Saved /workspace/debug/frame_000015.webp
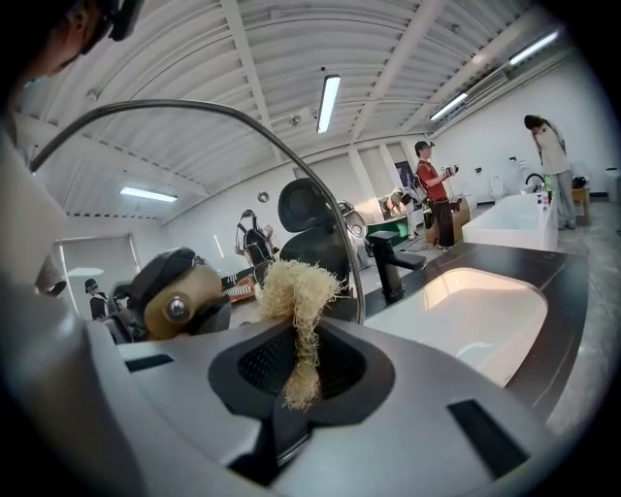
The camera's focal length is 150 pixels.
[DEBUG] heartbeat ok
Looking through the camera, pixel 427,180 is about 5.3 ft away.
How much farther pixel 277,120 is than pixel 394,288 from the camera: 4.5 ft.
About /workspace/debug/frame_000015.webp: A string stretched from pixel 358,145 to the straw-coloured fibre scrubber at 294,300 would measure 14.1 ft.
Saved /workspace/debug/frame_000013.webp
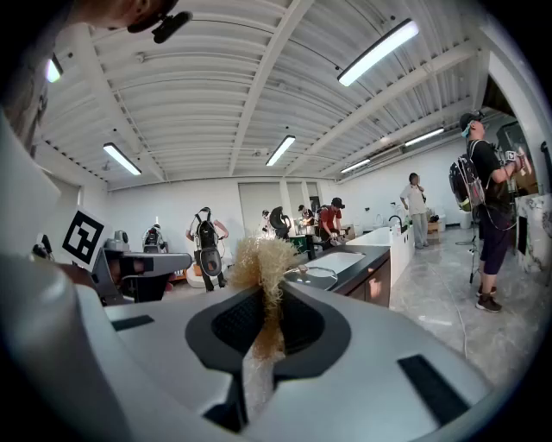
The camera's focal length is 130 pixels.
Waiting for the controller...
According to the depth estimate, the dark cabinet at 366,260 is 2.1 ft from the camera.
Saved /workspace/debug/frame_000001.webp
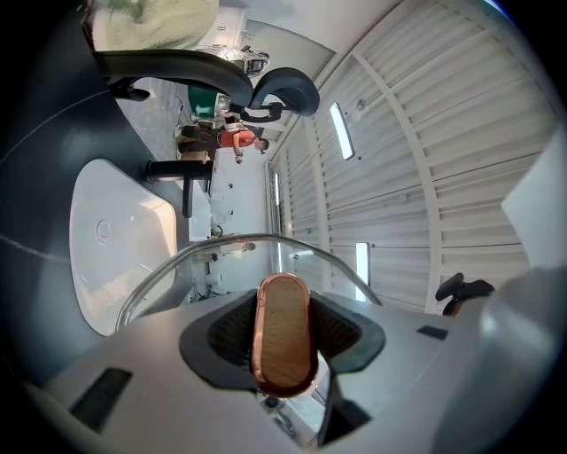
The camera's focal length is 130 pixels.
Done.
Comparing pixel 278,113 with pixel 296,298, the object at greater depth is pixel 278,113.
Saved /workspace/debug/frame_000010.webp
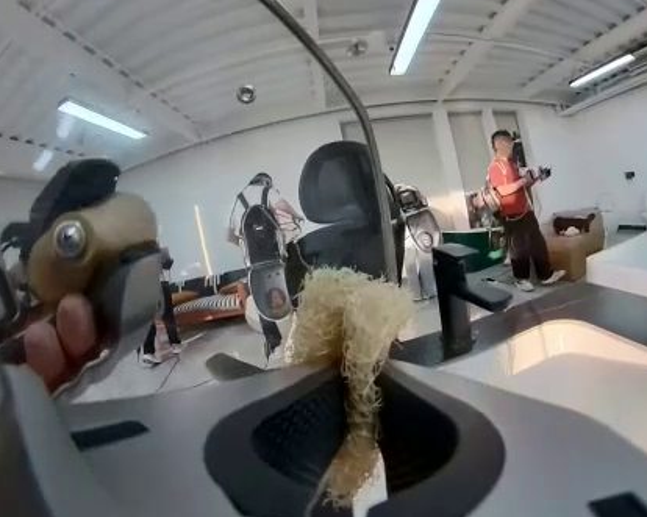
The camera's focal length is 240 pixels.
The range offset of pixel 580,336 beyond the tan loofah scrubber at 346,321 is 0.5 ft.
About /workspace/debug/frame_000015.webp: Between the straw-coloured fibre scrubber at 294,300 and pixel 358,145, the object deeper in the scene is pixel 358,145.
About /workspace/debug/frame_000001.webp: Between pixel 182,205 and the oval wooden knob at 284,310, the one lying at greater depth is pixel 182,205.
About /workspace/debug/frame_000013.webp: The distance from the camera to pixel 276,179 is 14.5 ft.
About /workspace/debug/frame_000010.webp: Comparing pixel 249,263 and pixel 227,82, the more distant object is pixel 227,82.
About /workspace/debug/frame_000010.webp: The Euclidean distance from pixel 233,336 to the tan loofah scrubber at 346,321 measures 9.3 ft.
